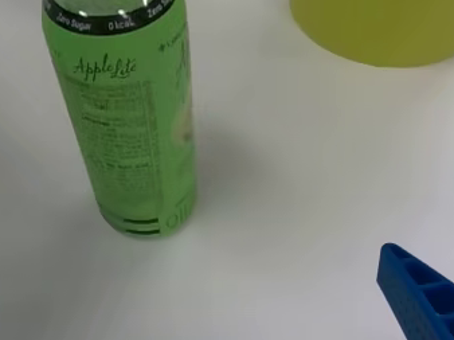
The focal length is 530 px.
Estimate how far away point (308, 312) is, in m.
0.287
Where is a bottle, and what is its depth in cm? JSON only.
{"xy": [114, 31], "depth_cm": 20.4}
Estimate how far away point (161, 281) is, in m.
0.302
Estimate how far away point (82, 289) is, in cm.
29.9
